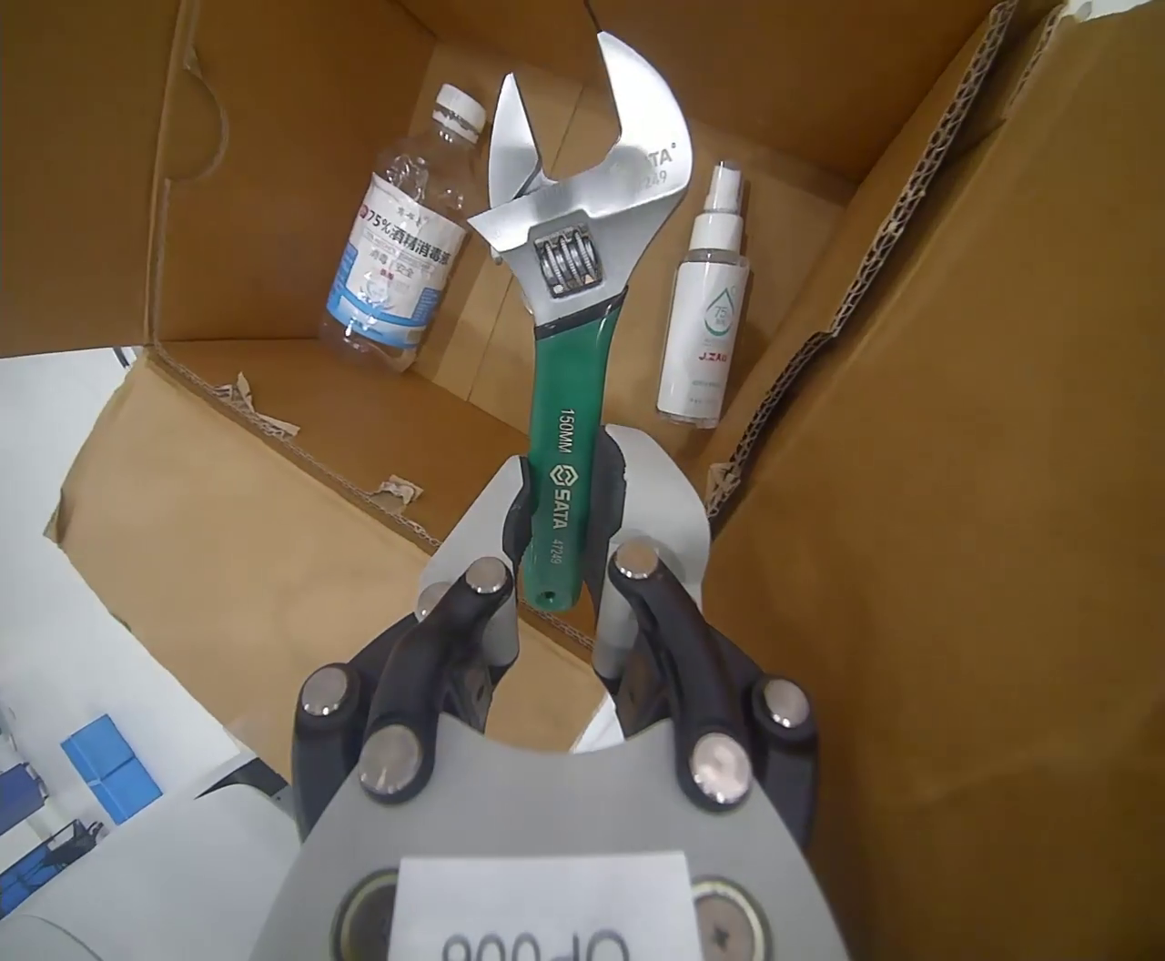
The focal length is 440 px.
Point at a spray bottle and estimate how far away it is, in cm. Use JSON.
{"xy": [705, 310], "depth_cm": 23.7}
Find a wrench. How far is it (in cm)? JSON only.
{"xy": [574, 272], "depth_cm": 10.3}
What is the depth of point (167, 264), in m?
0.215
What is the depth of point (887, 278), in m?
0.112
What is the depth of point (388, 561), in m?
0.189
